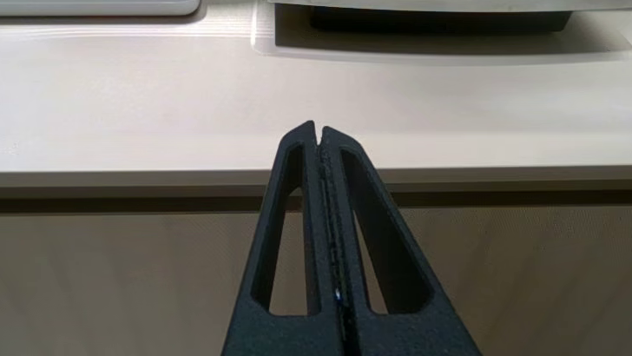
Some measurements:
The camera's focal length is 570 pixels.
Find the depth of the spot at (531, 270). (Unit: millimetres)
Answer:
Around 464 millimetres.
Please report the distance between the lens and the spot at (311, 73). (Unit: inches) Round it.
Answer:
Around 18 inches.
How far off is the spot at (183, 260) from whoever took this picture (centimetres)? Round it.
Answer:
Around 42 centimetres.
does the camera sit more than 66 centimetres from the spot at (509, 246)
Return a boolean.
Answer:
False
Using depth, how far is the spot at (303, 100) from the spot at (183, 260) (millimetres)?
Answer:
Around 150 millimetres.
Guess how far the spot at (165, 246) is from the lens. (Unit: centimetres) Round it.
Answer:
Around 40 centimetres.
